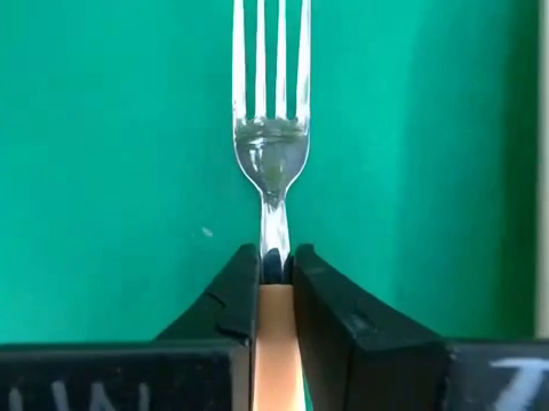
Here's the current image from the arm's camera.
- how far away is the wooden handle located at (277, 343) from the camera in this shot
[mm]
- approx. 91 mm
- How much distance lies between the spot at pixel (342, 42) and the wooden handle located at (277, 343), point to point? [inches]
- approx. 4.4 in
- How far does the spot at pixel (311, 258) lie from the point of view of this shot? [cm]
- approx. 9.7 cm
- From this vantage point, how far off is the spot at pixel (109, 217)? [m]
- approx. 0.128 m
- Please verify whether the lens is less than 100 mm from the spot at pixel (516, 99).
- no
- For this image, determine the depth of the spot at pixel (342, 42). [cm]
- approx. 14.4 cm
